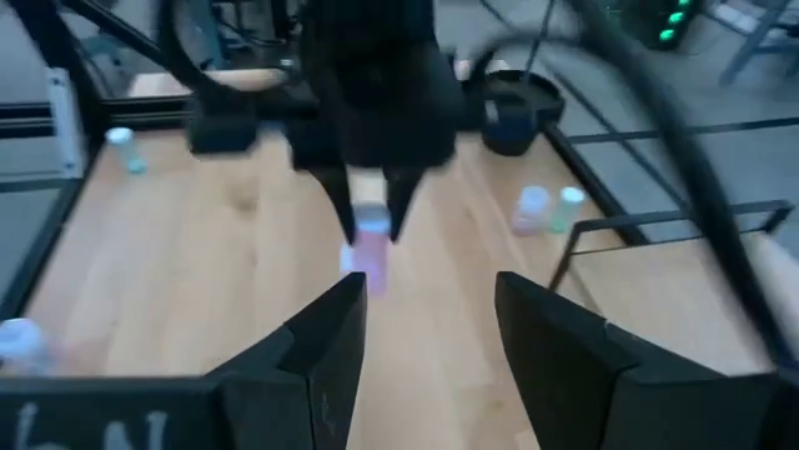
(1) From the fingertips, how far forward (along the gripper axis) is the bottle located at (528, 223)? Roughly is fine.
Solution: 16 in
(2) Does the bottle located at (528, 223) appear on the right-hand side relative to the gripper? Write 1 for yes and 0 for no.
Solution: 1
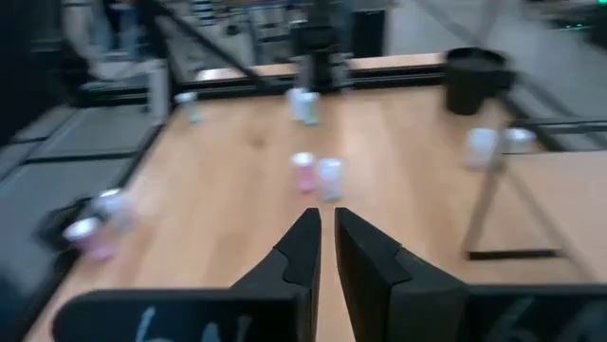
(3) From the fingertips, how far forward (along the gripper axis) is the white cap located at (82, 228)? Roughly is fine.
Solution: 9 in
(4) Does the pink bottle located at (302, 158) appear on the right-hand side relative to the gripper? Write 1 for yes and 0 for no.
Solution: 0
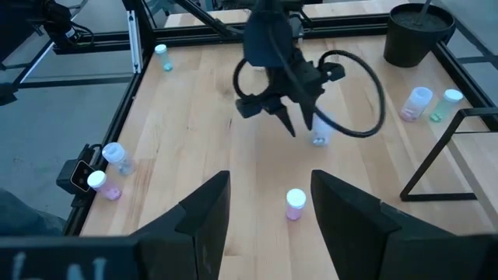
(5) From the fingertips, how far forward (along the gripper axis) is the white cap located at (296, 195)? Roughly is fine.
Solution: 8 in
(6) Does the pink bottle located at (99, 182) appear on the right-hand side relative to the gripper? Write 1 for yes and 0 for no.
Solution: 0
